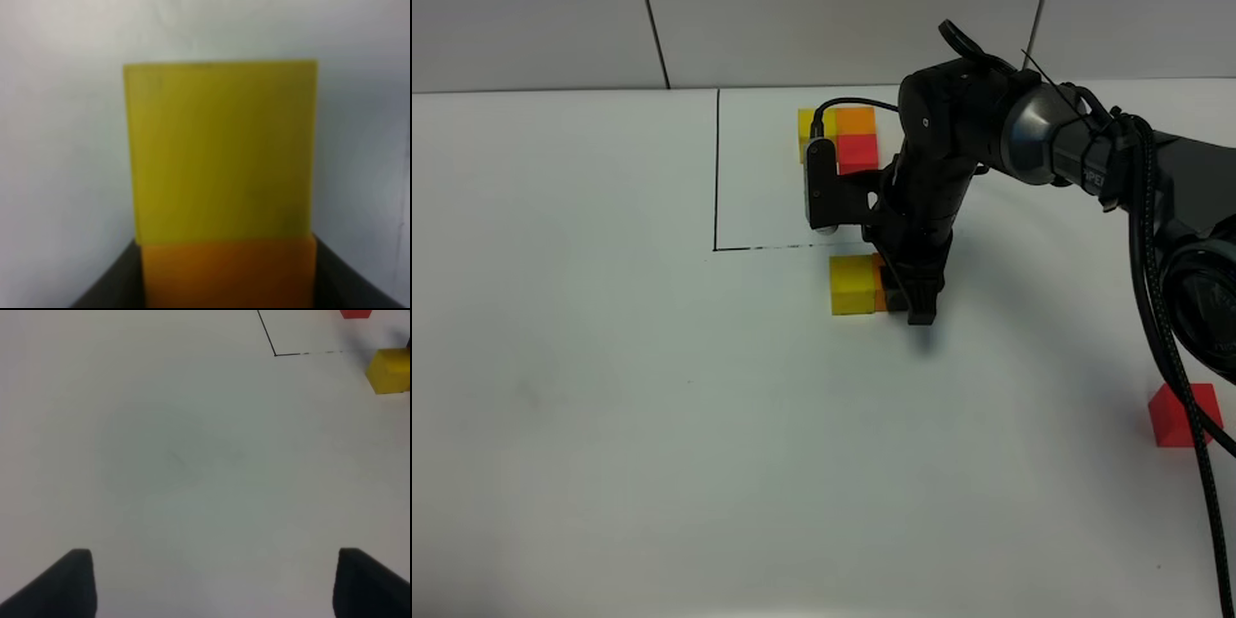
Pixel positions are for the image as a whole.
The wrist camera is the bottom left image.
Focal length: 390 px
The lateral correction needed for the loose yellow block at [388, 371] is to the right.
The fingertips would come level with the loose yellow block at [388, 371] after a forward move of 0.368 m.
